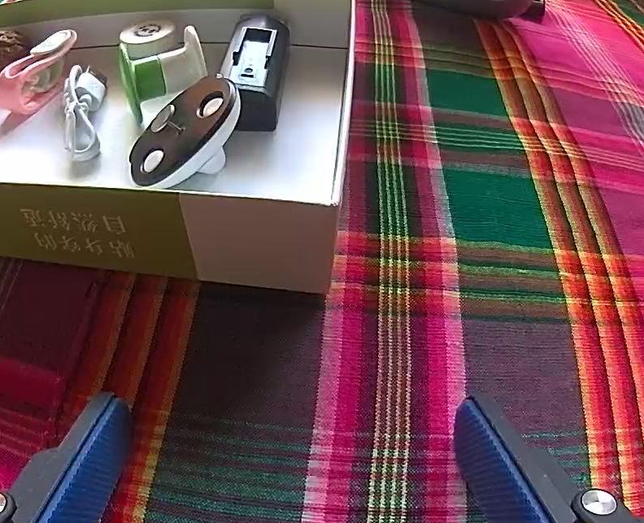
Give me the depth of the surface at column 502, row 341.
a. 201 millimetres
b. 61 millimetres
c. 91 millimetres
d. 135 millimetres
d. 135 millimetres
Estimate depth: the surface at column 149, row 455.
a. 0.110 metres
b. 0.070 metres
a. 0.110 metres
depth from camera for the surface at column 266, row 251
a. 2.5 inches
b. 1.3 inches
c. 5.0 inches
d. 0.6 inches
c. 5.0 inches
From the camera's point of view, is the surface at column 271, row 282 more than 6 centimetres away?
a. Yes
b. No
a. Yes
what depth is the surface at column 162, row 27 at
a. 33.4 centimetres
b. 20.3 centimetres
b. 20.3 centimetres
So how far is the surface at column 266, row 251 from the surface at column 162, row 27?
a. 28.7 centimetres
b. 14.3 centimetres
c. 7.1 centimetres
b. 14.3 centimetres
